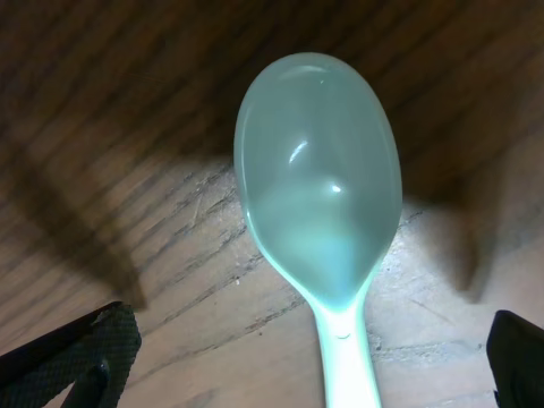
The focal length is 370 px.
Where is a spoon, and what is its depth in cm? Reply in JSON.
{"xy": [316, 158], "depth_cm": 7.4}
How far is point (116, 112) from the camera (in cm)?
7.4
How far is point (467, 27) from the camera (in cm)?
6.7
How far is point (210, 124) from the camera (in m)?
0.076
